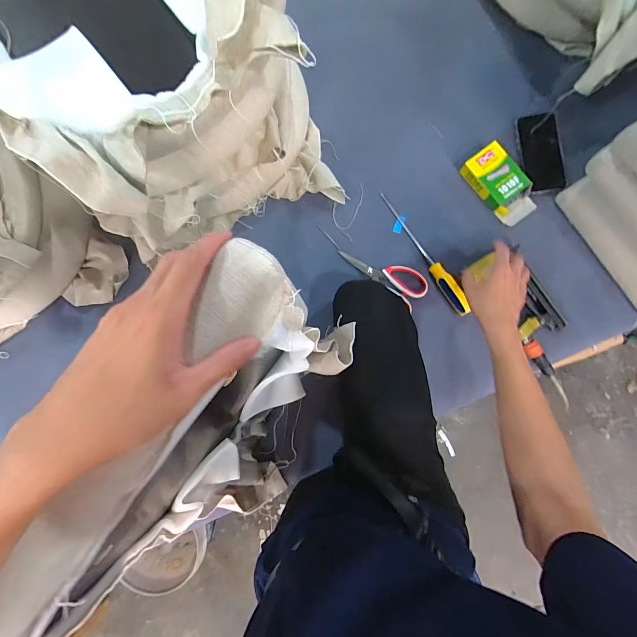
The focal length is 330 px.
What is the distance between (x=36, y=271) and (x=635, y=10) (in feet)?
3.815

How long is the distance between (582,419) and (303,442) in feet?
4.135

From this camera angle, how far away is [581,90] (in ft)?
1.997

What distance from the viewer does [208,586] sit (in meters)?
1.367

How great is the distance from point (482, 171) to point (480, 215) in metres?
0.083

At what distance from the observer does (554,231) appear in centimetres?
65.4

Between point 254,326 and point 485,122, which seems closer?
point 254,326

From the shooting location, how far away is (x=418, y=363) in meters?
0.558

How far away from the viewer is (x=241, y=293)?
23.1 centimetres

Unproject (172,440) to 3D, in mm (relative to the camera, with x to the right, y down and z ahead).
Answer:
(-119, 100, 272)

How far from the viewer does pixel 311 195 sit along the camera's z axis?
2.298 feet

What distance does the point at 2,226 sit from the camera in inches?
22.60

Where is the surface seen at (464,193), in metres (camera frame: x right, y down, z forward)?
(0.300, -0.257, 0.682)

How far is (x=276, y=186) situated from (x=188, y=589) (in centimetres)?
162.1

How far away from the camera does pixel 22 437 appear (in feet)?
0.603

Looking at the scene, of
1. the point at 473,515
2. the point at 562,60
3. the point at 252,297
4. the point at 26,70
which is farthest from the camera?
the point at 473,515

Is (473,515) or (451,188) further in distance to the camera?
(473,515)

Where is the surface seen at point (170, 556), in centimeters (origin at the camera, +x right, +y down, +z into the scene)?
(-55.0, 88.3, 123.6)

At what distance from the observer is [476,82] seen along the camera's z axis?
0.684 metres

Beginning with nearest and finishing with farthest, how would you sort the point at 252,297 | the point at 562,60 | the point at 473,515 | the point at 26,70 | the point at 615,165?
the point at 252,297 < the point at 26,70 < the point at 615,165 < the point at 562,60 < the point at 473,515

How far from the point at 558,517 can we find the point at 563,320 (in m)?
0.423

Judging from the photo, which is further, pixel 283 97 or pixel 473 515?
pixel 473 515

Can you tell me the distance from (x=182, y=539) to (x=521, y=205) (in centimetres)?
154.4
